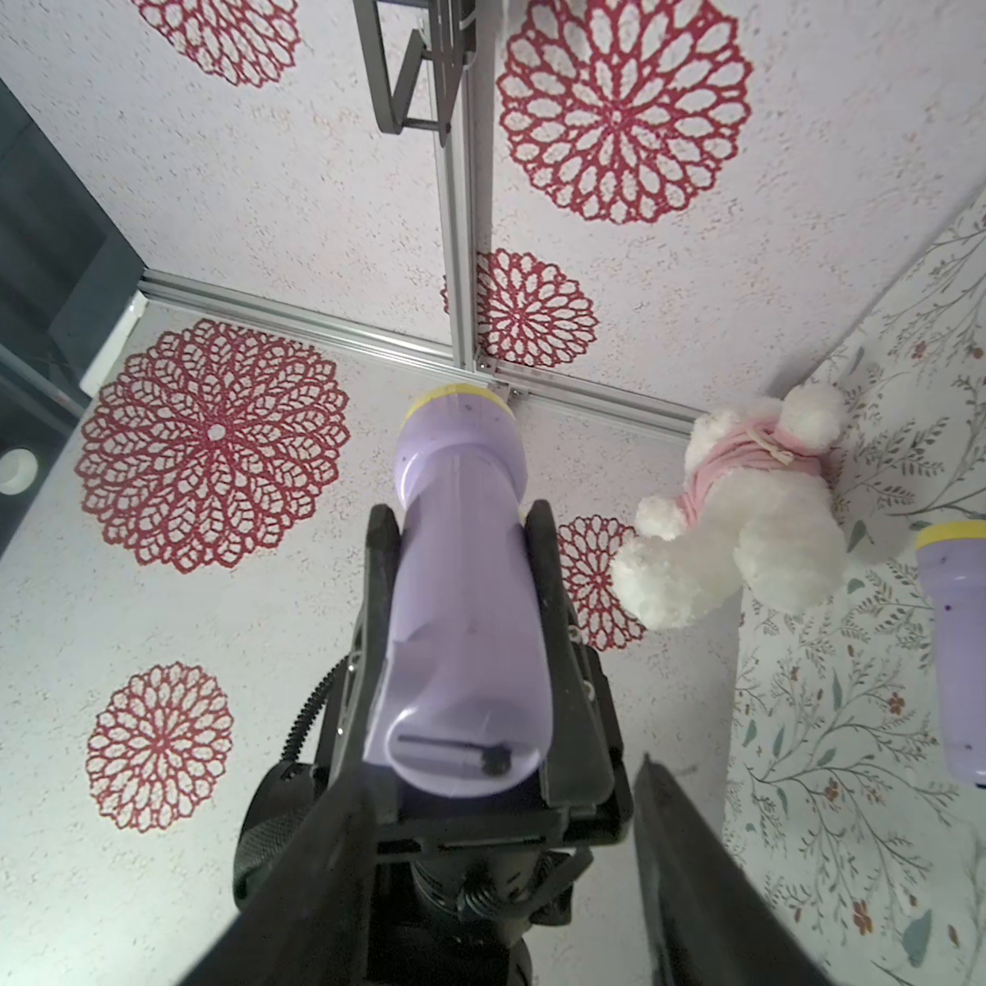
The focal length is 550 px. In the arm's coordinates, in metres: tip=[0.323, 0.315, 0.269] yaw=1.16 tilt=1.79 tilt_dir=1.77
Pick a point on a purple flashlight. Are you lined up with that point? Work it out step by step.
Purple flashlight: pixel (463, 710)
Where the gripper would land if lowered straight down: right of the picture
Gap right in the picture ≈ 0.011 m (measured parallel to the ground, though from here the point appears left of the landing spot)
Gap up in the picture ≈ -0.001 m
Picture right, in the arm's axes = (cos(yaw), sin(yaw)) = (cos(1.16), sin(1.16)) = (0.399, 0.917)
Picture up, in the arm's axes = (-sin(yaw), cos(yaw)) = (-0.917, 0.399)
Move = gap right × picture right + gap up × picture up = 0.011 × (0.399, 0.917) + (-0.001) × (-0.917, 0.399) = (0.005, 0.010) m
Target = tip + move = (0.323, 0.315) + (0.005, 0.010) = (0.328, 0.325) m
Length of the move = √(0.005² + 0.010²) = 0.011 m
Lined up (within 0.02 m)? 0.011 < 0.02, so yes
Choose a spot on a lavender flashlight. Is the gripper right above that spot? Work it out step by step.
Lavender flashlight: pixel (973, 563)
Where the gripper would land if lowered straight down: right of the picture
Gap right in the picture ≈ 0.167 m (measured parallel to the ground, though from here the point appears left of the landing spot)
Gap up in the picture ≈ 0.159 m
Picture right, in the arm's axes = (cos(yaw), sin(yaw)) = (cos(1.16), sin(1.16)) = (0.399, 0.917)
Picture up, in the arm's axes = (-sin(yaw), cos(yaw)) = (-0.917, 0.399)
Move = gap right × picture right + gap up × picture up = 0.167 × (0.399, 0.917) + 0.159 × (-0.917, 0.399) = (-0.079, 0.217) m
Target = tip + move = (0.323, 0.315) + (-0.079, 0.217) = (0.244, 0.532) m
Length of the move = √((-0.079)² + 0.217²) = 0.231 m
Lined up (within 0.02 m)? 0.231 ≥ 0.02, so no
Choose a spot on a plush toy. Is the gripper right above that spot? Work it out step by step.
Plush toy: pixel (748, 528)
Where the gripper would land if lowered straight down: right of the picture
Gap right in the picture ≈ 0.216 m (measured parallel to the ground, though from here the point appears left of the landing spot)
Gap up in the picture ≈ 0.265 m
Picture right, in the arm's axes = (cos(yaw), sin(yaw)) = (cos(1.16), sin(1.16)) = (0.399, 0.917)
Picture up, in the arm's axes = (-sin(yaw), cos(yaw)) = (-0.917, 0.399)
Move = gap right × picture right + gap up × picture up = 0.216 × (0.399, 0.917) + 0.265 × (-0.917, 0.399) = (-0.157, 0.304) m
Target = tip + move = (0.323, 0.315) + (-0.157, 0.304) = (0.166, 0.619) m
Length of the move = √((-0.157)² + 0.304²) = 0.342 m
Lined up (within 0.02 m)? 0.342 ≥ 0.02, so no
